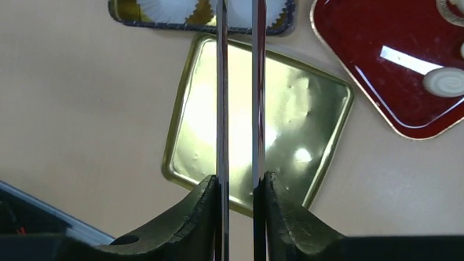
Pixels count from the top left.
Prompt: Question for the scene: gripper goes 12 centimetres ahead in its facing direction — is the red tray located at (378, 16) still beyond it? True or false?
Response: True

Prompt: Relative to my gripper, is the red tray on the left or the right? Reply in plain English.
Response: To reach the red tray, the hand has to go right.

